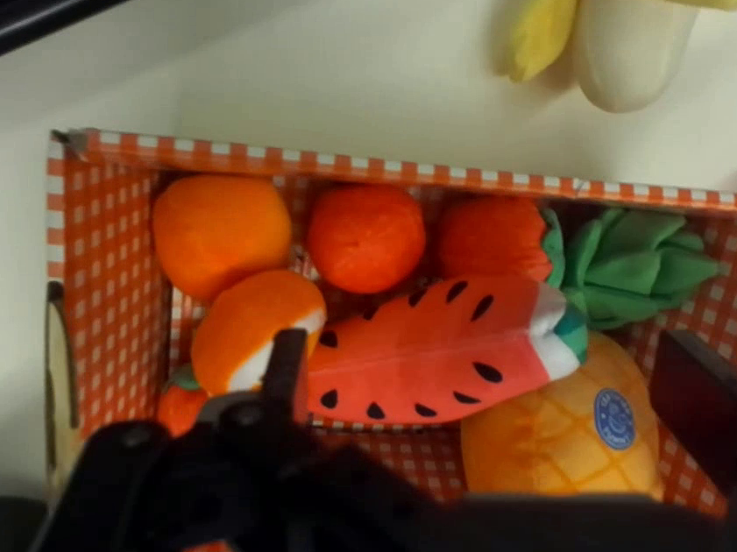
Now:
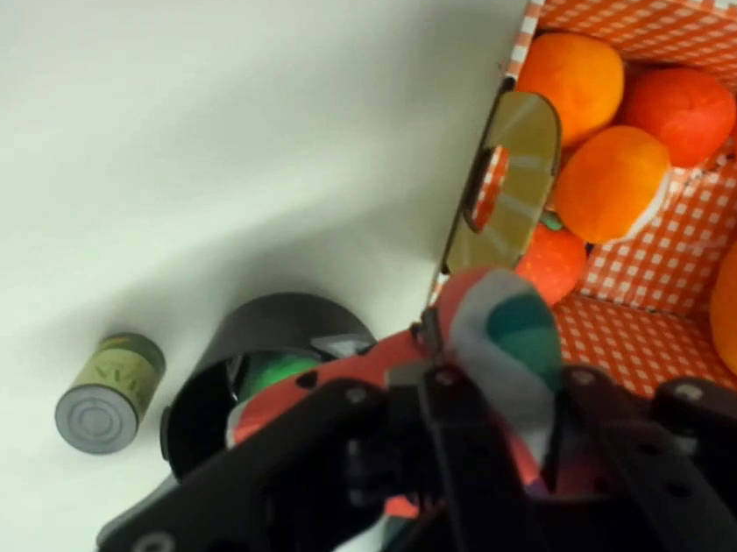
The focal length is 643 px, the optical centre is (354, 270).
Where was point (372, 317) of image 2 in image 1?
hidden
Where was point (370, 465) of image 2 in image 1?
on the gripper
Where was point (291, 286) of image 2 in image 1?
out of view
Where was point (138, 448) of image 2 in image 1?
out of view
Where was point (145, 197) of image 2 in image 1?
out of view
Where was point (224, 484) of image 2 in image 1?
on the gripper
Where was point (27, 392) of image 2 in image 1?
out of view
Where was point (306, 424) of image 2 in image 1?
on the gripper
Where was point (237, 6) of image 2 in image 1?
out of view
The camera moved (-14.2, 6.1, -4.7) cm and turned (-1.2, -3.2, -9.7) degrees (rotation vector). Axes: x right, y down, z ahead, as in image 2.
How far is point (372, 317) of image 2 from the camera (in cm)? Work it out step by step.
Match in image 1: hidden, so can't triangulate
Estimated depth ≈ 39.9 cm
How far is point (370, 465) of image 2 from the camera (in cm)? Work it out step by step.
Match in image 1: it moves with the camera, so can't triangulate
Estimated depth ≈ 12.1 cm
